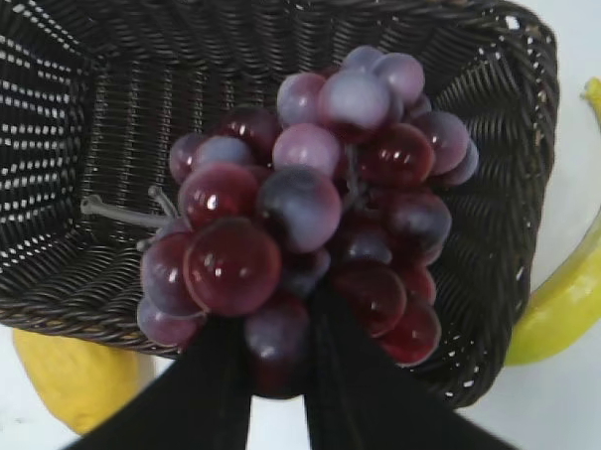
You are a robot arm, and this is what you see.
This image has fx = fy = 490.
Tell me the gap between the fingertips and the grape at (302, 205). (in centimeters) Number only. 3.6
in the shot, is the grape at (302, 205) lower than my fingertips no
